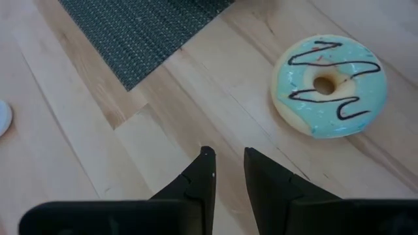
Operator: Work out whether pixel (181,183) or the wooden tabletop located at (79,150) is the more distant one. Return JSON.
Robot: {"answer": "wooden tabletop located at (79,150)"}
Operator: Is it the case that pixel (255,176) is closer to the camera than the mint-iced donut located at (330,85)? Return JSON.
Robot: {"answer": true}
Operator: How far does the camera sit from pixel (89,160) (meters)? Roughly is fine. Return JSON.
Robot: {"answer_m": 0.20}
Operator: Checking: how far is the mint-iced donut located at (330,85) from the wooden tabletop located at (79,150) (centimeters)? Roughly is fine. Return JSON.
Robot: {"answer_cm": 23}
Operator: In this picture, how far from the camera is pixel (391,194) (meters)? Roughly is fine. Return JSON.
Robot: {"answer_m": 0.15}
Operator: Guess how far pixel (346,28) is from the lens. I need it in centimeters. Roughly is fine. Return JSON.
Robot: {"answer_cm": 19}
